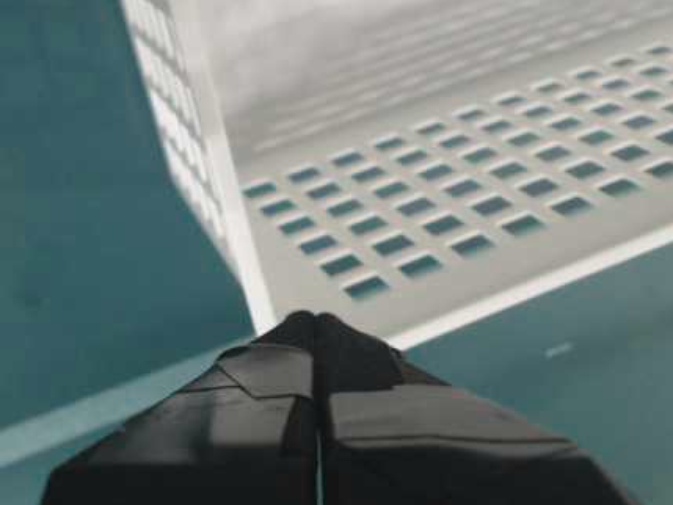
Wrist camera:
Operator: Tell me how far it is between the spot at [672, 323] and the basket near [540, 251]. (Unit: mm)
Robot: Just about 197 mm.
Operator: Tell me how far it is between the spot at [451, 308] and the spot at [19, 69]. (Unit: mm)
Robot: Just about 147 mm.
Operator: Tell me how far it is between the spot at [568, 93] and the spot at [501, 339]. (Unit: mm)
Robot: Just about 102 mm.
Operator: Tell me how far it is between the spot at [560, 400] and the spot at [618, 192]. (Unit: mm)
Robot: Just about 161 mm.
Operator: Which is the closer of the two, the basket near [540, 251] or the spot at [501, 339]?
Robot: The basket near [540, 251] is in front.
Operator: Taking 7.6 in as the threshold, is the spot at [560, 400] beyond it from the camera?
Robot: Yes
